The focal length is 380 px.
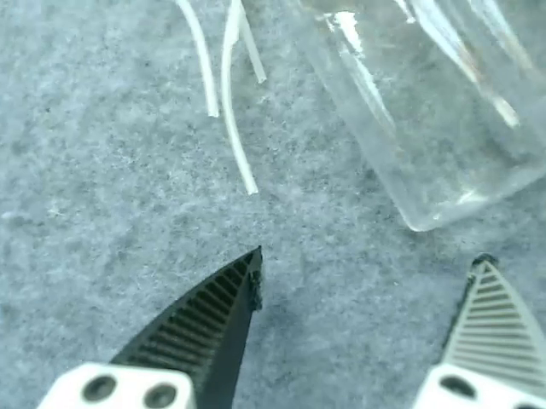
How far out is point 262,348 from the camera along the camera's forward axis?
13.4 centimetres

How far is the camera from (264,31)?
14.0 cm

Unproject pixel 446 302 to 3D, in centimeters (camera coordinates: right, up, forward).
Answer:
(5.8, -3.2, 12.8)

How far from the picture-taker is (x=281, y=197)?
5.35 inches

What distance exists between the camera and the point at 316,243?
0.439 feet

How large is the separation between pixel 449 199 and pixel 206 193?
0.275 feet

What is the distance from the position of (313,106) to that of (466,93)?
0.051 m

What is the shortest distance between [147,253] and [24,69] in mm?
87

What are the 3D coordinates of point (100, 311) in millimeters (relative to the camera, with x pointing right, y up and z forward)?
(-63, -39, 141)

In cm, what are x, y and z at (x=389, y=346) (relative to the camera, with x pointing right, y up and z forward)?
(3.9, -4.8, 12.9)

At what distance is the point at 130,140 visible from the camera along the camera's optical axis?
0.143 m

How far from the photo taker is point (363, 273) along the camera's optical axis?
5.19 inches

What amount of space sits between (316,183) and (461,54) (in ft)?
0.215

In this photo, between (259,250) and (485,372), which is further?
(259,250)

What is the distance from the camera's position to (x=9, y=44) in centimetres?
15.0

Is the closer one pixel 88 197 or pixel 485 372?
pixel 485 372

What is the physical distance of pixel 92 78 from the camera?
0.146 m

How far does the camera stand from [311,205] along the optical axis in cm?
13.5

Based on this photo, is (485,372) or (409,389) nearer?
(485,372)

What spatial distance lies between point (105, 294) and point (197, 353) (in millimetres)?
70

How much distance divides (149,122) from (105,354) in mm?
86
